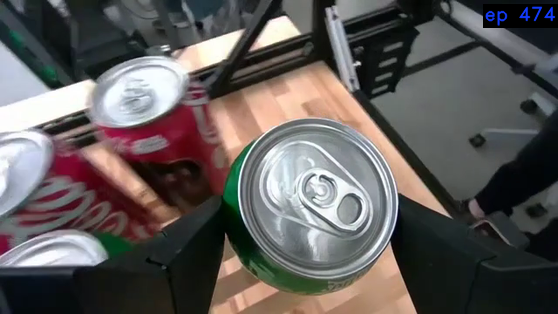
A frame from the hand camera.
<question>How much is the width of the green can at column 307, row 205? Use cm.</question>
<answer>In reality, the green can at column 307, row 205 is 6.2 cm wide.</answer>
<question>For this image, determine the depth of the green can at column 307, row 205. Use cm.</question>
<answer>The camera is separated from the green can at column 307, row 205 by 9.2 cm.</answer>
